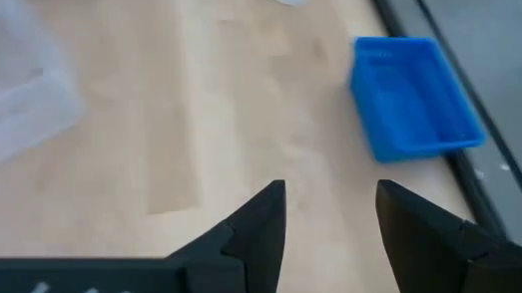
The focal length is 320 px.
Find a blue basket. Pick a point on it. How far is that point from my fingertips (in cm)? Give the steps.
Where the fingertips would meet: at (330, 192), depth ≈ 10.9 cm
Blue basket: at (421, 125), depth ≈ 40.9 cm
Ahead = object depth - fingertip depth = 40.9 - 10.9 = 30.0 cm
Right of the fingertips ≈ 14.4 cm
Down from the fingertips ≈ -3.4 cm
Distance = sqrt(ahead^2 + right^2 + down^2) = sqrt(30.0^2 + 14.4^2 + (-3.4)^2) = 33.5 cm
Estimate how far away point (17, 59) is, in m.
0.336
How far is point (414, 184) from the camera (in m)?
0.376
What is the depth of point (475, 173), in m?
0.385
